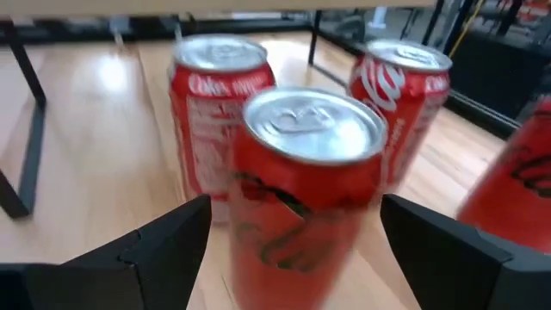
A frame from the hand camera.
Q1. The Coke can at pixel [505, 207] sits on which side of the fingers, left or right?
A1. Right.

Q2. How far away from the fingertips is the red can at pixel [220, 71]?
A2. 7.9cm.

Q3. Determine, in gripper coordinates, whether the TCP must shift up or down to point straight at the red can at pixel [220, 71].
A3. Up.

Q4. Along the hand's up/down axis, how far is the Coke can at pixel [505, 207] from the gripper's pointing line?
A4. Down 4.0cm.

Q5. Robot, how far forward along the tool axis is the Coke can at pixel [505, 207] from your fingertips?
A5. 6.3cm.

